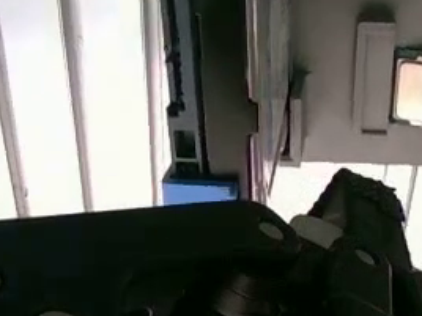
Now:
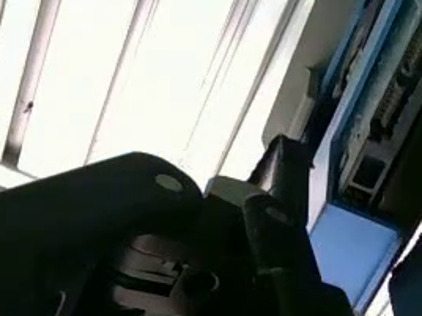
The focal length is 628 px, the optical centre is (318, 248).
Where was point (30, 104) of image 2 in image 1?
[26, 188]
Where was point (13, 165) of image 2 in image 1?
hidden
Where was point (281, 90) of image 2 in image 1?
hidden
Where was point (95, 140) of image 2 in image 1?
[86, 200]
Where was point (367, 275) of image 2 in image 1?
hidden
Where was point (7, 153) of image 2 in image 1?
hidden
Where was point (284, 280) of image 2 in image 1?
on the gripper
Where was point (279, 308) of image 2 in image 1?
on the gripper
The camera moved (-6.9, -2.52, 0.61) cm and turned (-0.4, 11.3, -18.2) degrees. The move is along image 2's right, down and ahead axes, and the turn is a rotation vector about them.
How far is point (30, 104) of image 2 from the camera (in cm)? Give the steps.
Match in image 1: (26, 188)
Lens distortion: small
With the camera's turn undone = (26, 188) rotated by (0.4, -11.3, 18.2) degrees = (-100, 56)
Parallax in x = -100 - 30 = -130 px
Pixels from centre = -100 - 318 = -418 px
Depth = (focal length * move right - pixels from centre * move ahead) / parallax = (628 * (-6.9) - (-418) * 0.61) / (-130) = (-4333.2 - (-254.98)) / (-130) = -4078.22 / (-130) = 31.4 cm
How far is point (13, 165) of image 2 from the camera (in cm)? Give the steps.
Match in image 1: hidden, so can't triangulate
Depth by eye: about 32.8 cm
